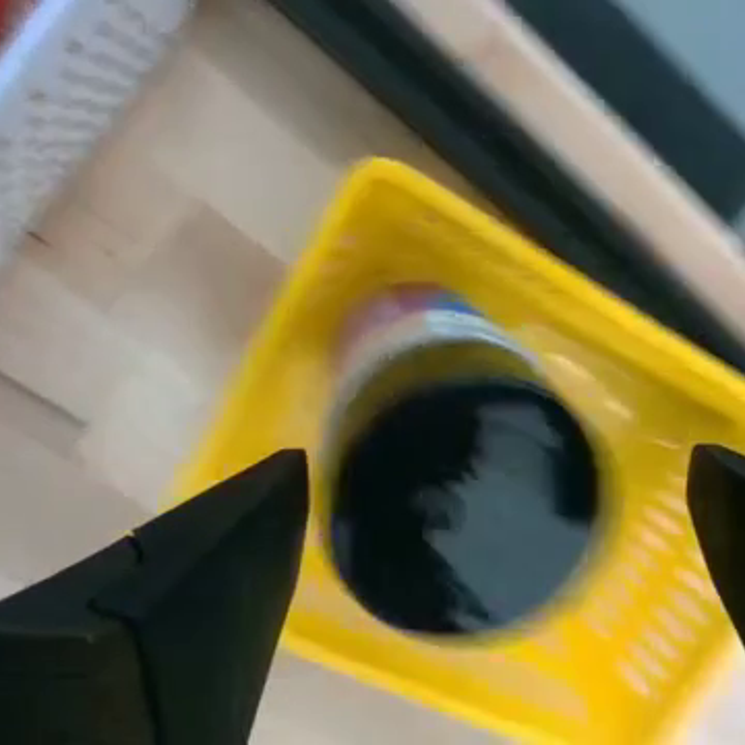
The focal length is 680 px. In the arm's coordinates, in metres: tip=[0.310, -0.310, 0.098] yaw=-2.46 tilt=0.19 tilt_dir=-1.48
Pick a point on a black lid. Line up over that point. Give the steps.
Black lid: pixel (460, 497)
Spot straight below the gripper: (516, 484)
Error right in the picture ≈ -0.010 m
Error up in the picture ≈ 0.003 m
Picture right, in the arm's axes = (cos(yaw), sin(yaw)) = (cos(-2.46), sin(-2.46)) = (-0.777, -0.630)
Picture up, in the arm's axes = (-sin(yaw), cos(yaw)) = (0.630, -0.777)
Move = error right × picture right + error up × picture up = -0.010 × (-0.777, -0.630) + 0.003 × (0.630, -0.777) = (0.010, 0.004) m
Target = tip + move = (0.310, -0.310) + (0.010, 0.004) = (0.320, -0.306) m
Distance to move = √(0.010² + 0.004²) = 0.011 m
Already lined up (within 0.02 m)? 0.011 < 0.02, so yes
